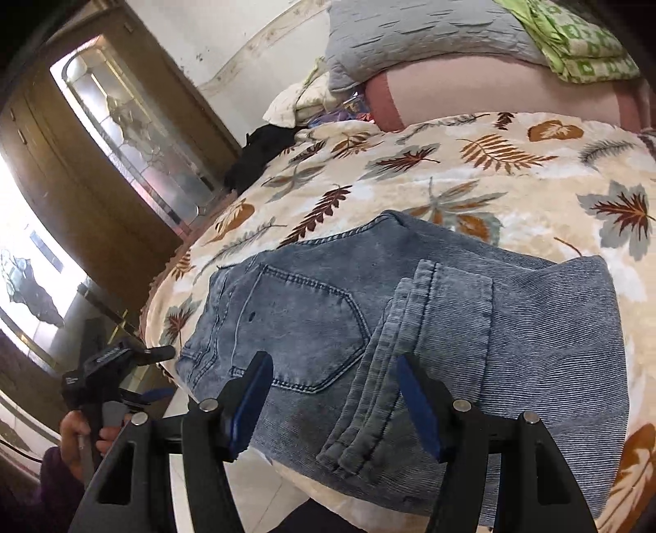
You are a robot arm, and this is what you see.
Which is farther out, the cream leaf-print blanket at (471, 172) or the point at (257, 497)?
Answer:
the point at (257, 497)
Which is farther out, the point at (429, 106) or the point at (118, 278)?
Answer:
the point at (118, 278)
Which is farther out, the point at (361, 190) or the point at (358, 424)?
Answer:
the point at (361, 190)
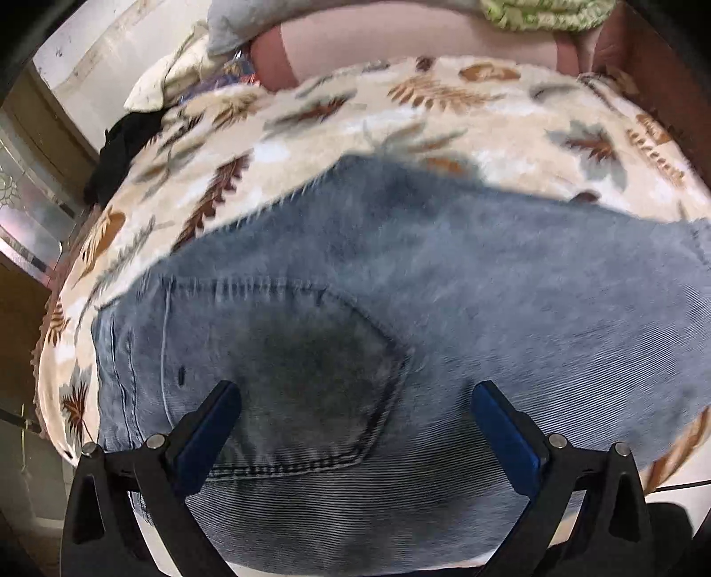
Which is farther out, the leaf-print blanket at (444, 102) or the back pocket at (320, 355)?
Answer:
the leaf-print blanket
Which is farther out, the point at (363, 83) or the point at (384, 456)?
Answer:
the point at (363, 83)
Which is farther out, the point at (330, 113) or the point at (565, 194)?
Answer:
the point at (330, 113)
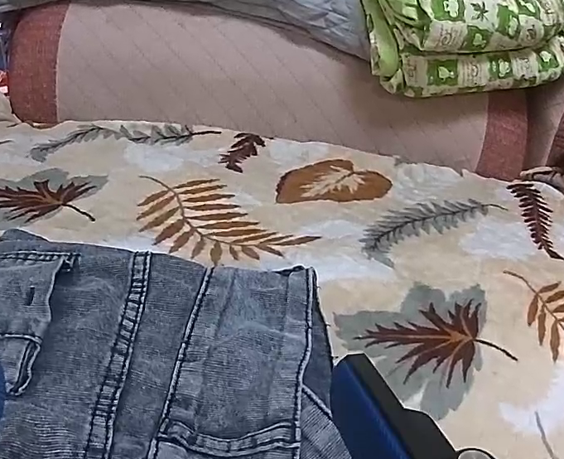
Which is farther out, the pink bolster at (262, 86) or the leaf-patterned blanket at (213, 206)?
Answer:
the pink bolster
Which is farther out, the point at (152, 213) or the green patterned quilt at (494, 7)?
Answer:
the green patterned quilt at (494, 7)
Which is farther out, the point at (539, 372) or the point at (108, 319)?
Answer:
the point at (539, 372)
